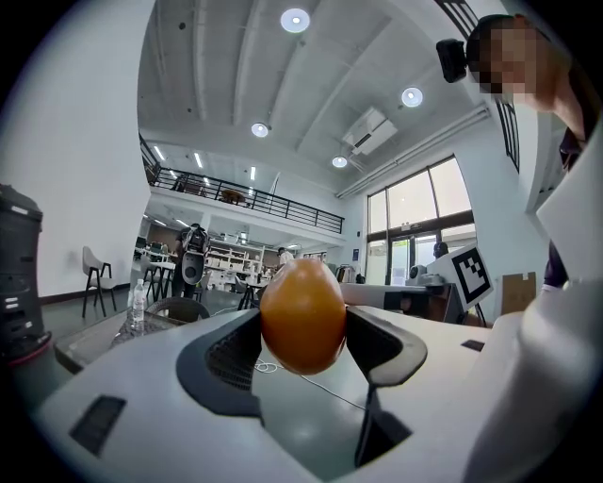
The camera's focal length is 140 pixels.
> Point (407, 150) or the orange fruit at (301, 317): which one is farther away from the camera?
point (407, 150)
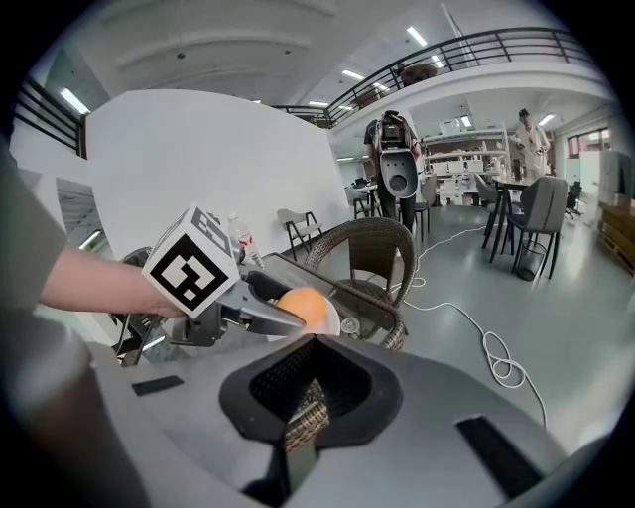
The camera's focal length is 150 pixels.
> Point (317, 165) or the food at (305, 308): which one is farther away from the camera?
point (317, 165)
